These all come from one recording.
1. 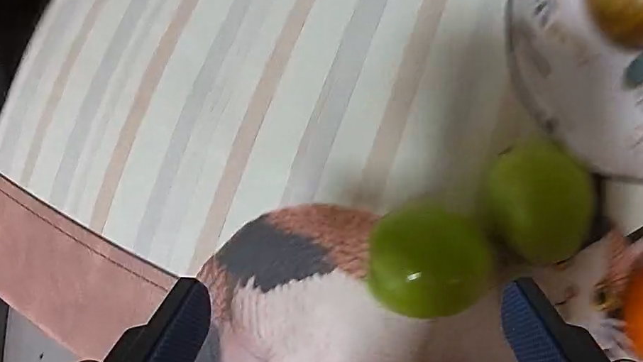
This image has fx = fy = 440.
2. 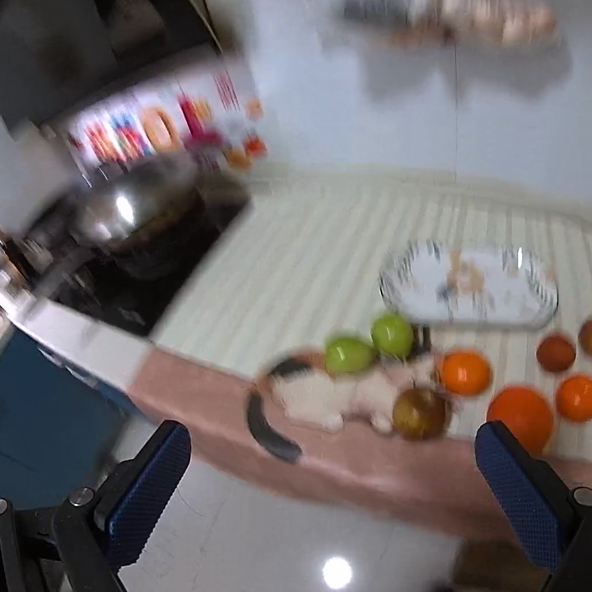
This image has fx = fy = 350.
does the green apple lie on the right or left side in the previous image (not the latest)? Right.
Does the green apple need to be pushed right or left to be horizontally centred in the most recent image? Left.
